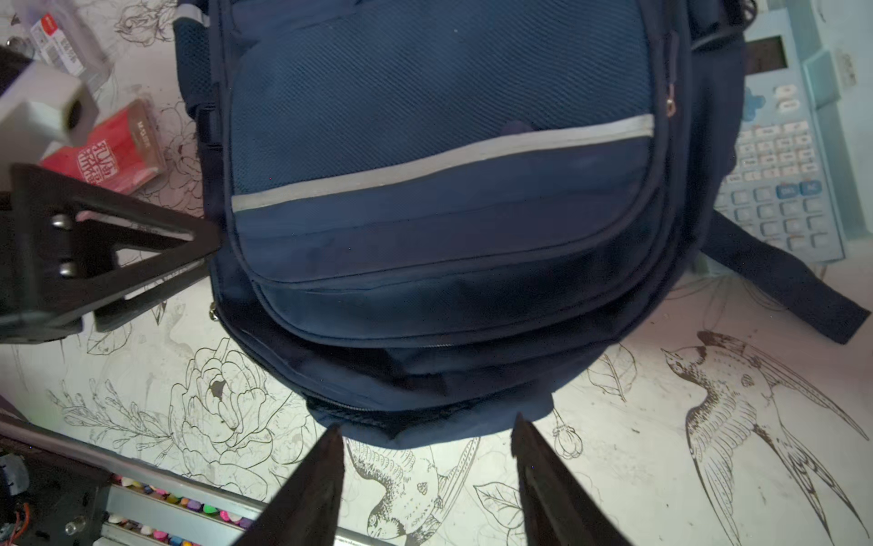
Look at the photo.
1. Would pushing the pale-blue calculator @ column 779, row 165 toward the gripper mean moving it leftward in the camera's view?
yes
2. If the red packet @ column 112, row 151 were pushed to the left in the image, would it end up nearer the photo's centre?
no
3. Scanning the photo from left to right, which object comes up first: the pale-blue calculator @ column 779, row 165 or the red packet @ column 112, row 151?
the red packet
